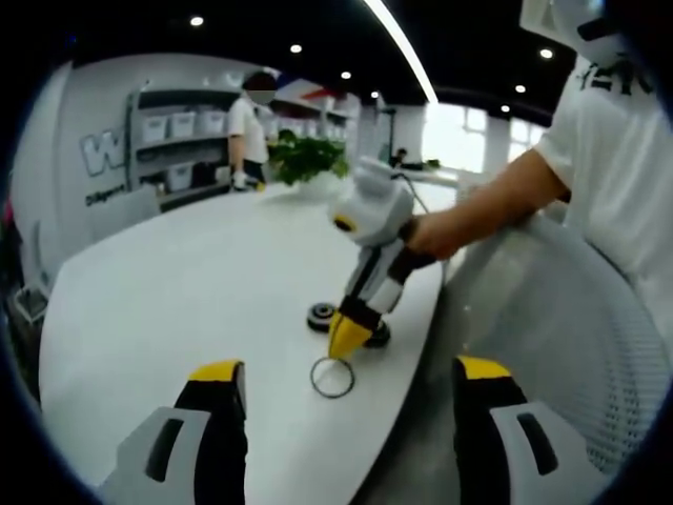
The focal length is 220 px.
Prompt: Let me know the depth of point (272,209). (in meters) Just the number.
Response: 0.8

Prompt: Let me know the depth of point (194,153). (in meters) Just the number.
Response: 2.0

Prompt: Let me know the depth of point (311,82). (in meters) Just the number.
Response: 3.0

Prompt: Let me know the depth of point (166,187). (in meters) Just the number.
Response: 1.7

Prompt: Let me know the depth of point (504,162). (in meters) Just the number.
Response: 3.6

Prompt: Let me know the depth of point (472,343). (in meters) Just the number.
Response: 0.2

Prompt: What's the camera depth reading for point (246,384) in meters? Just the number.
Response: 0.2

